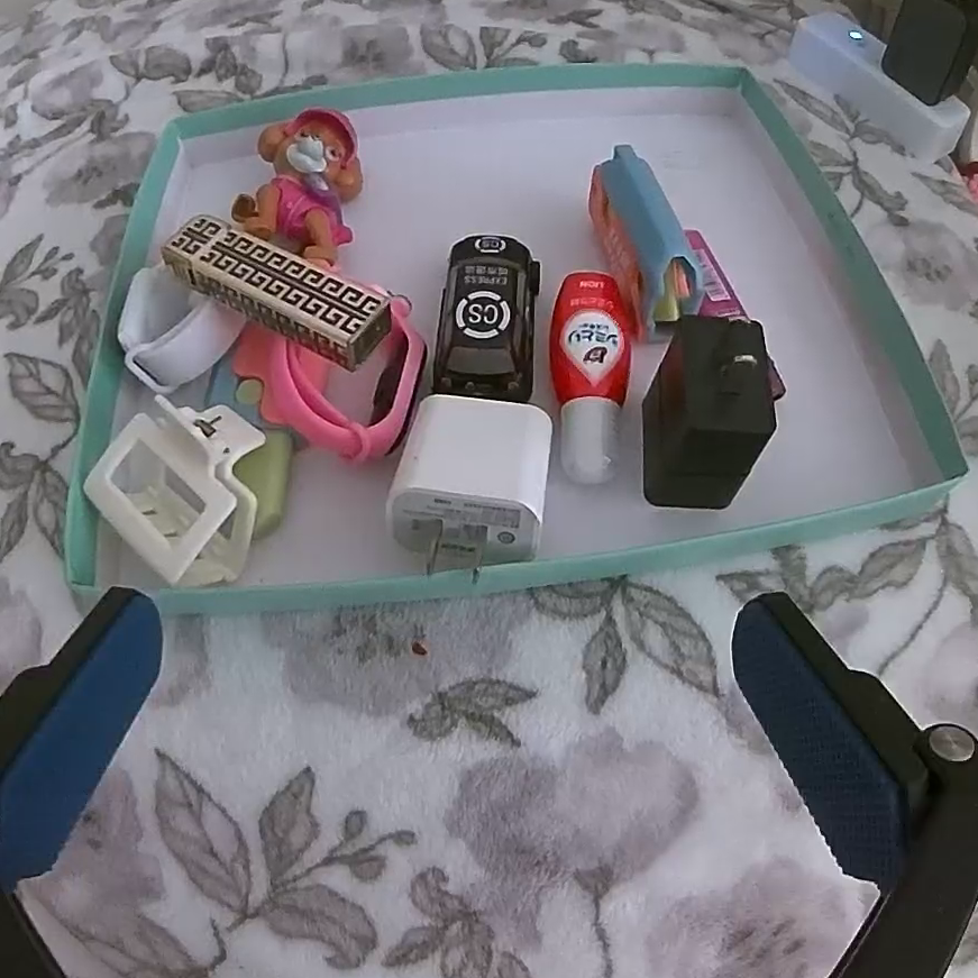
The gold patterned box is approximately 2.4 cm in width.
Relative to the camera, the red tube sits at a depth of 22.2 cm.
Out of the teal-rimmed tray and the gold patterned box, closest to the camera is the gold patterned box.
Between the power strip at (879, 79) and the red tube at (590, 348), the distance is 26.9 cm.
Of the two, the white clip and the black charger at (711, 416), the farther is the white clip.
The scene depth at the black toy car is 22.0 cm.
